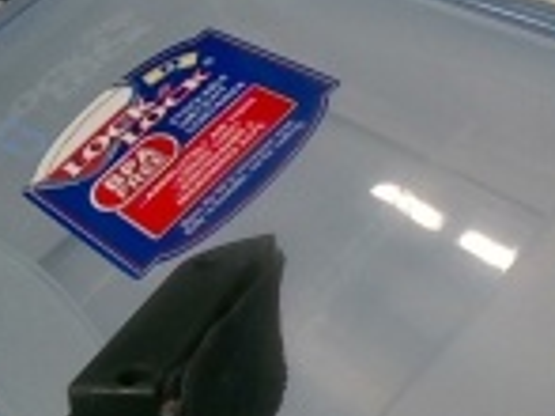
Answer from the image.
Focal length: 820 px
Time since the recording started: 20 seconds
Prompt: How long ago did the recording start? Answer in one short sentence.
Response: The recording started 20 seconds ago.

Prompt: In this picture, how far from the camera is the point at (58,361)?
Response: Looks like 0.141 m.

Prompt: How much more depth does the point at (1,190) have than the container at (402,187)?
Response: Approximately 0.043 m.

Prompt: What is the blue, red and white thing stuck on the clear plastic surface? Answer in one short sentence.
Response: It is a product label.

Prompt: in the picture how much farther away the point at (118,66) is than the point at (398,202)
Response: 0.057 m behind.

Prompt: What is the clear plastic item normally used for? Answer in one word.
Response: Storage

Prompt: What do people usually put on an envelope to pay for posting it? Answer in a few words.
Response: A postage stamp

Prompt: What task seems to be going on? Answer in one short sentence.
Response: The gripper seems to be reaching toward a clear plastic container.

